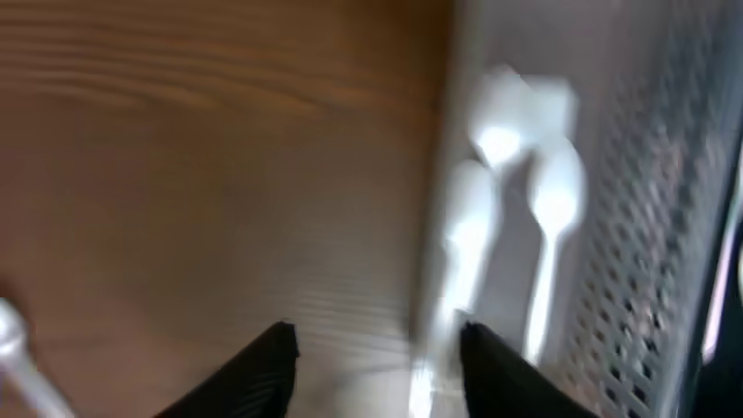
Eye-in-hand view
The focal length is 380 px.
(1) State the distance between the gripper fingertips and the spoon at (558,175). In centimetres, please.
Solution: 22.1
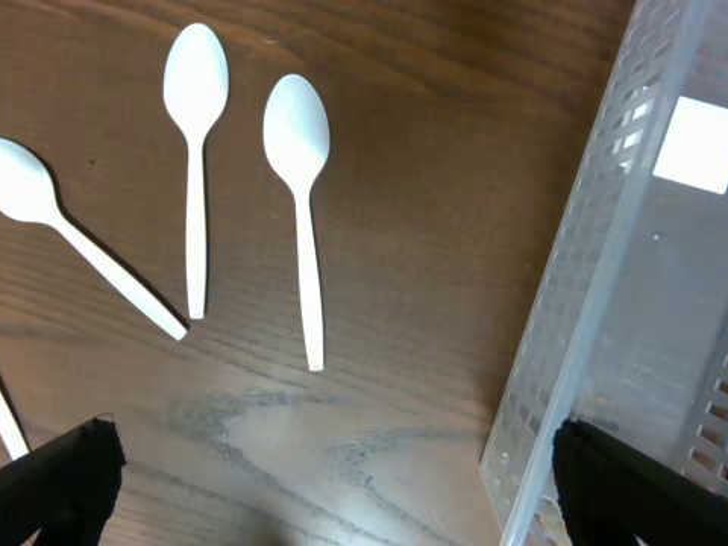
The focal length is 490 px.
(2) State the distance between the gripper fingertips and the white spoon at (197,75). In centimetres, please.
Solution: 24.5
